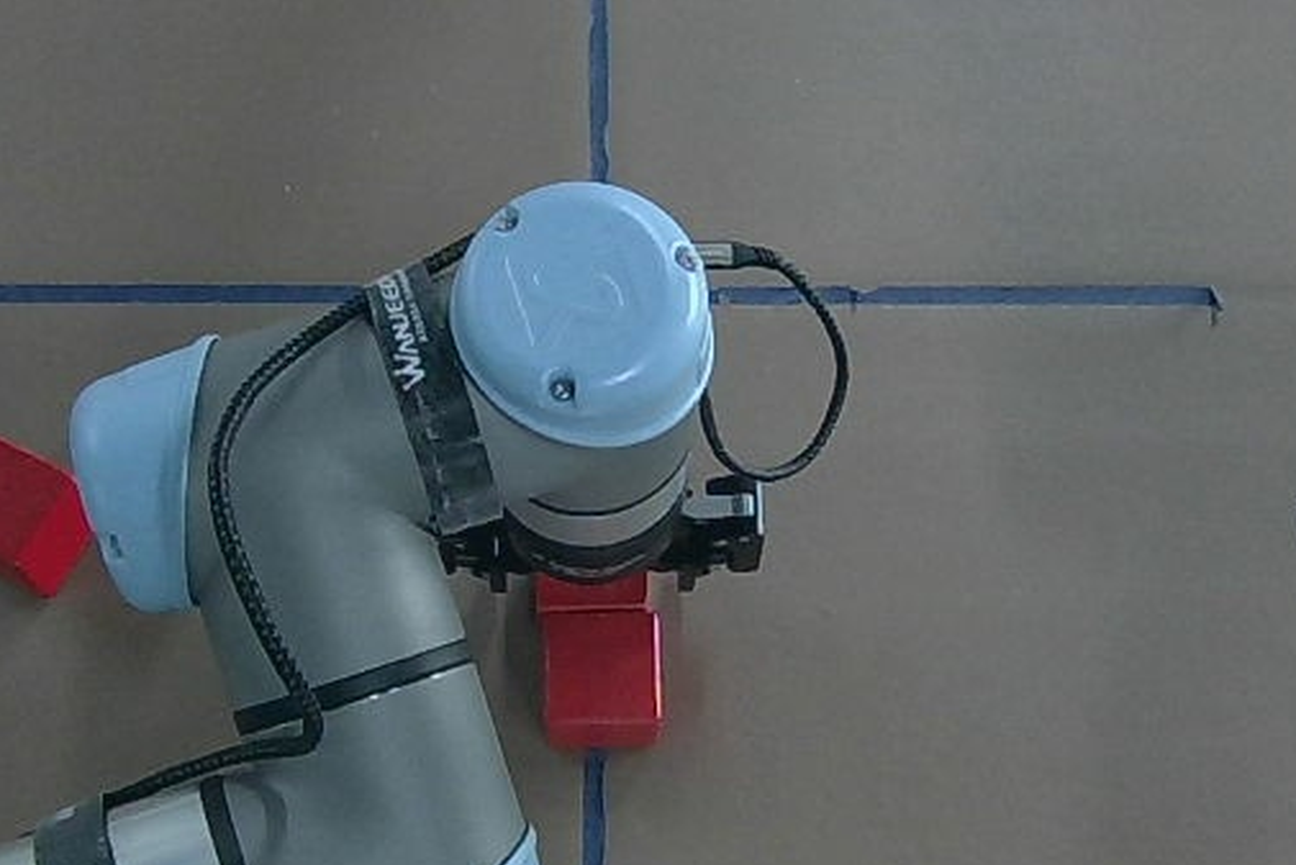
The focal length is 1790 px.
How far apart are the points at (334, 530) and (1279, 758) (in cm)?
49.4
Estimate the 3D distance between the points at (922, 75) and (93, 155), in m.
0.434
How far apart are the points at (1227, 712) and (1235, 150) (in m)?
0.303
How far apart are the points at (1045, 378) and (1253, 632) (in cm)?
15.7
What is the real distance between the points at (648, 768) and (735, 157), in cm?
32.2
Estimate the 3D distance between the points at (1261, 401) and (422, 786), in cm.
53.3
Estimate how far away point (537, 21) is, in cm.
95.1
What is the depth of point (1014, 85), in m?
0.941
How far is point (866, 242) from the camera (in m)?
0.908
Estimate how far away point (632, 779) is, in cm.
81.3
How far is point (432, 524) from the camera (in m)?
0.553
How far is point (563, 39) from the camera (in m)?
0.946
